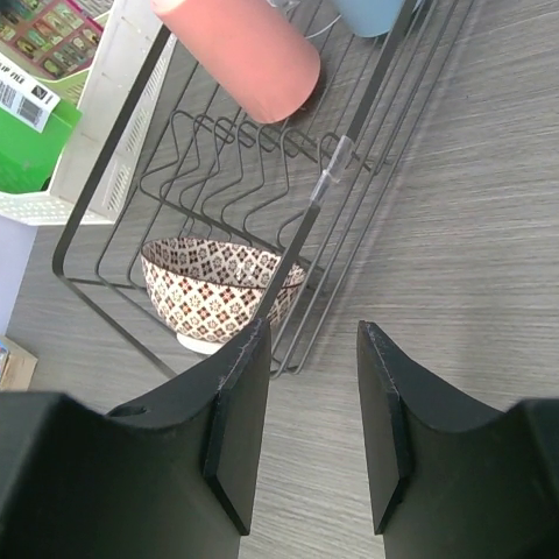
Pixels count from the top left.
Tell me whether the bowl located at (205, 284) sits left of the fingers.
Yes
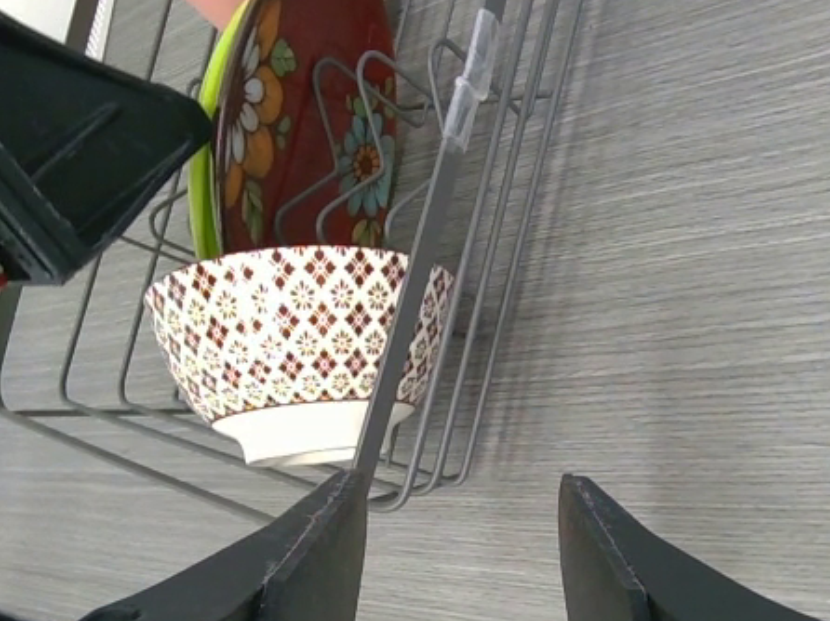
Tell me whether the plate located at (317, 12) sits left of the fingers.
Yes
